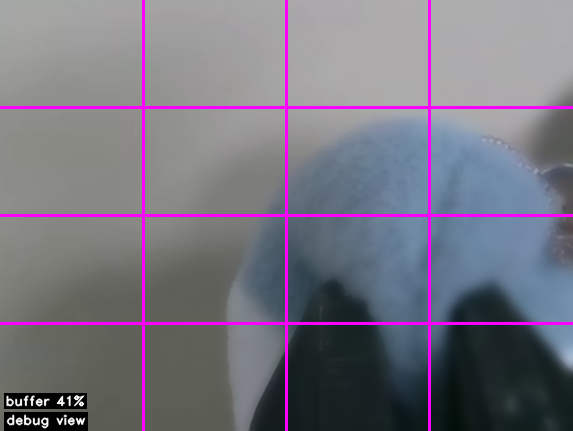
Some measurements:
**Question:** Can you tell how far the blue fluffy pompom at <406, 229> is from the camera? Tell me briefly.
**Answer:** It's roughly 8.3 centimeters from the lens.

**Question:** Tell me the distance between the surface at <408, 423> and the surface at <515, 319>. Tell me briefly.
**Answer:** Roughly 1.8 centimeters.

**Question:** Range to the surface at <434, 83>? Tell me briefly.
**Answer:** I'd estimate 17.7 centimeters.

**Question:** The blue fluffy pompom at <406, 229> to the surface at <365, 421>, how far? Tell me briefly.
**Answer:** Around 2.8 centimeters.

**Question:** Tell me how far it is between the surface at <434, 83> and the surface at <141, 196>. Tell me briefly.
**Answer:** Straight line: 8.3 centimeters.

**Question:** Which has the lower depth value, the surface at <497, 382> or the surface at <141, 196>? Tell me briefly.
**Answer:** The surface at <497, 382>.

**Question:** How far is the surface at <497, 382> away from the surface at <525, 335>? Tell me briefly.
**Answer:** My estimate is 0.9 centimeters.

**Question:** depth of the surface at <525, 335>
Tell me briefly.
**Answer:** Estimated at 7.3 centimeters.

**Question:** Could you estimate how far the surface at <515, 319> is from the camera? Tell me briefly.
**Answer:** Its depth is about 7.6 centimeters.

